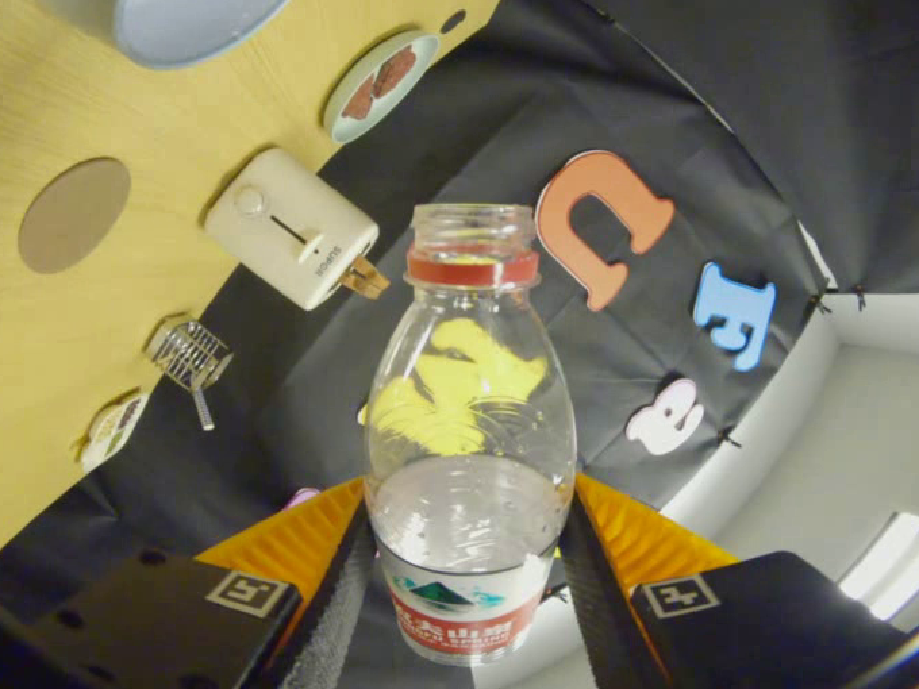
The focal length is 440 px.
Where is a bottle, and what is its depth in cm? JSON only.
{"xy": [472, 426], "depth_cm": 9.8}
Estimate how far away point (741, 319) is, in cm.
112.2
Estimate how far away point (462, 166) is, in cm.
79.9
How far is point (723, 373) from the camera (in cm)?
114.9
